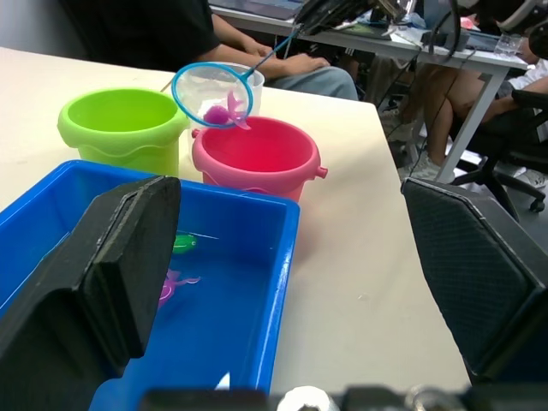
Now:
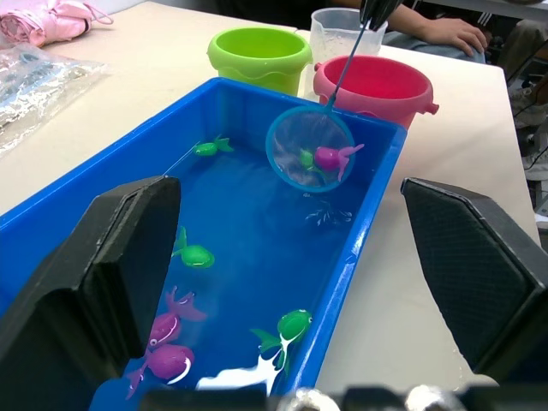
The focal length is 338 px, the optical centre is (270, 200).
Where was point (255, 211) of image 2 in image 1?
hidden
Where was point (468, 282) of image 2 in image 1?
on the gripper
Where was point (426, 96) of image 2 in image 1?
[314, 161]
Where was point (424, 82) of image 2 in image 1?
[309, 145]
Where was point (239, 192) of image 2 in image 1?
hidden
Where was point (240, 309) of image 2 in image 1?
out of view
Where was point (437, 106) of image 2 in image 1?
[325, 170]
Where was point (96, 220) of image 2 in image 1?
on the gripper
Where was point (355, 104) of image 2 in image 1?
[241, 180]
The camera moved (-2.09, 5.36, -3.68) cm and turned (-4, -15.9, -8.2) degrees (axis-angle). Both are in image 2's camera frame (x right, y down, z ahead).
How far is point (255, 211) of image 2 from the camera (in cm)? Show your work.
Same point in image 1: hidden, so can't triangulate
Estimated depth: about 29.3 cm
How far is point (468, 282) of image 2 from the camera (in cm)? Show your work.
Same point in image 1: it moves with the camera, so can't triangulate
Estimated depth: about 6.8 cm
